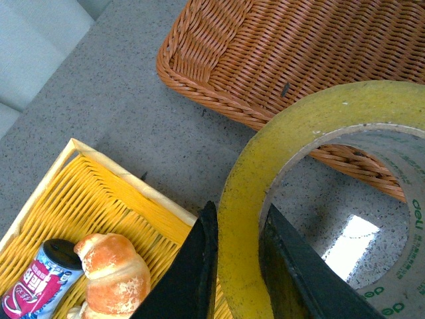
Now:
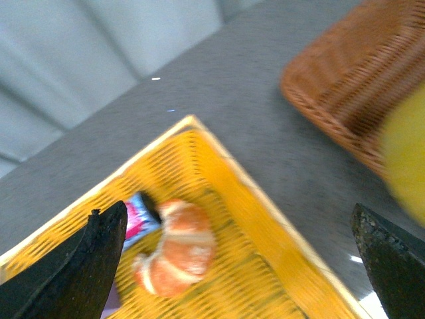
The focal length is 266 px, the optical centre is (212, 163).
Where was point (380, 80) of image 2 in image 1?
[265, 37]
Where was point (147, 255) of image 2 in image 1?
[80, 308]
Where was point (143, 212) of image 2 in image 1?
[55, 265]
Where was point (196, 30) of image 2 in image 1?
[63, 36]
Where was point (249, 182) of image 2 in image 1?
[154, 193]
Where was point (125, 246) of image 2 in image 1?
[49, 309]
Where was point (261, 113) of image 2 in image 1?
[160, 107]
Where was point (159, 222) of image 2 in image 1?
[80, 267]
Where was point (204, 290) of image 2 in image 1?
hidden
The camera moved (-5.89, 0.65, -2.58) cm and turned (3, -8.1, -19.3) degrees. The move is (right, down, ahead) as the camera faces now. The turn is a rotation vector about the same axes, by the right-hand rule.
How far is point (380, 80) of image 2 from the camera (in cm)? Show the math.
Match in image 1: (265, 37)
Lens distortion: small
Without the rotation = (265, 37) rotated by (-3, 8.1, 19.3) degrees = (341, 79)
Disparity in x = 341 − 380 = -39 px
Pixels from centre = 341 − 212 = 129 px
Depth = (focal length × move right − pixels from centre × move ahead) ÷ disparity = (266 × (-5.89) − 129 × (-2.58)) ÷ (-39) = (-1566.74 − (-332.82)) ÷ (-39) = -1233.92 ÷ (-39) = 31.6 cm
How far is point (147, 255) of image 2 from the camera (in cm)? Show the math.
Match in image 1: (80, 308)
Lens distortion: small
Without the rotation = (80, 308) rotated by (-3, 8.1, 19.3) degrees = (81, 272)
Disparity in x = 81 − 147 = -66 px
Pixels from centre = 81 − 212 = -131 px
Depth = (focal length × move right − pixels from centre × move ahead) ÷ disparity = (266 × (-5.89) − (-131) × (-2.58)) ÷ (-66) = (-1566.74 − 337.98) ÷ (-66) = -1904.72 ÷ (-66) = 28.9 cm
